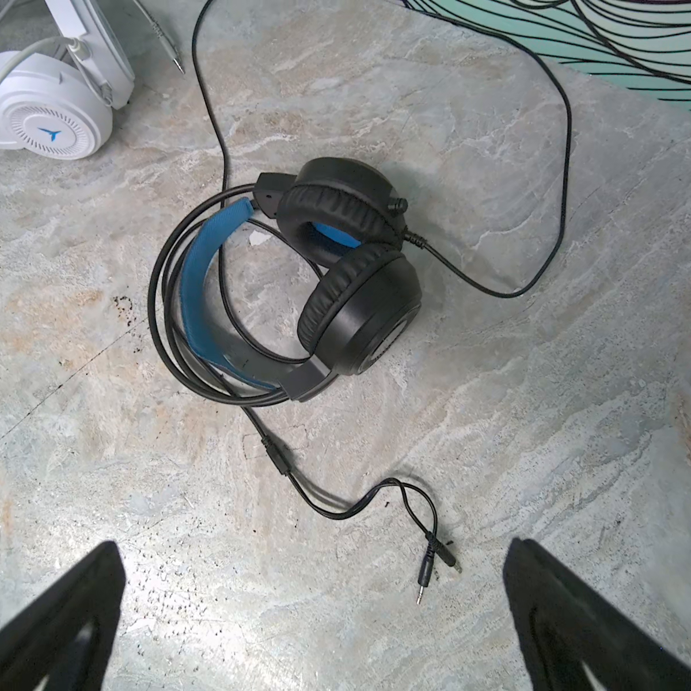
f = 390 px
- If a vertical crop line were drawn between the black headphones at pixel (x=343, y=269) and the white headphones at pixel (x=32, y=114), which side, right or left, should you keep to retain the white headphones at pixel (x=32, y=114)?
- left
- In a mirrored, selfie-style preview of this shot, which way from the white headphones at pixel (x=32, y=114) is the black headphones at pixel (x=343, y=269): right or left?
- left
